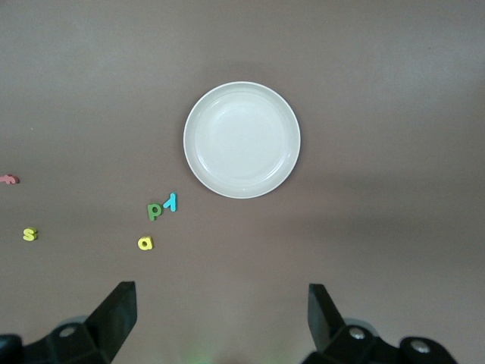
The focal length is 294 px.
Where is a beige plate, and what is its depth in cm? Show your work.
Location: (241, 139)
Opposite edges: (183, 140), (300, 140)
Apparent size = 300 - 183 = 117 px
True size ≈ 19.9 cm
Depth = focal length · true size / apparent size = 294 · 19.9 / 117 = 50.0 cm
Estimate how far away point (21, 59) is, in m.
0.478
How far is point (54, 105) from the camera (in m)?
0.498
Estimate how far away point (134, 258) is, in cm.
57.8
